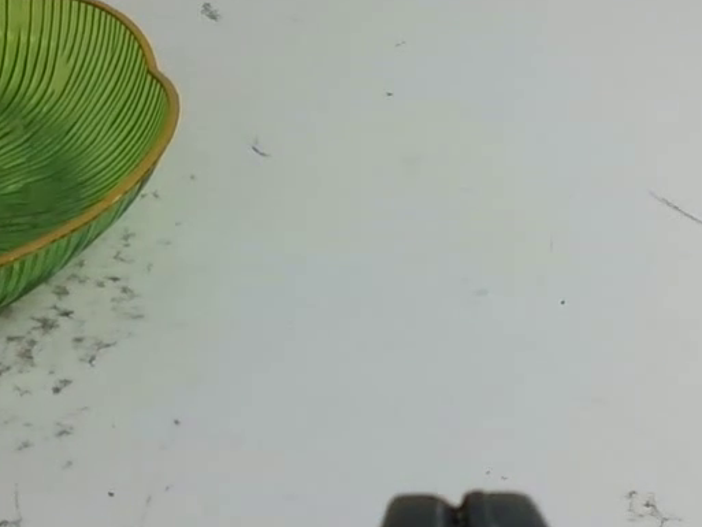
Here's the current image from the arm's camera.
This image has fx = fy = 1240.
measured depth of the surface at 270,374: 36.4 centimeters.
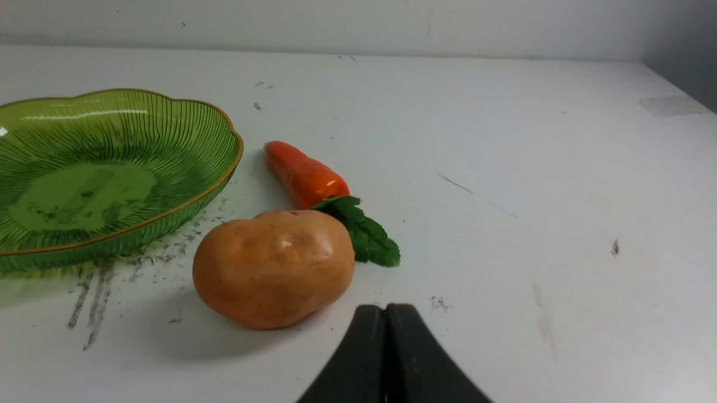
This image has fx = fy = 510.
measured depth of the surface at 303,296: 28.0 centimeters.
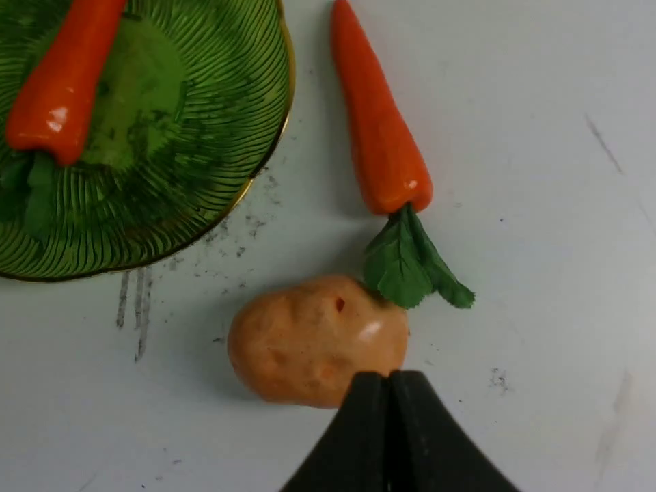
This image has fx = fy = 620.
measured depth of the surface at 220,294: 37.1 centimeters.
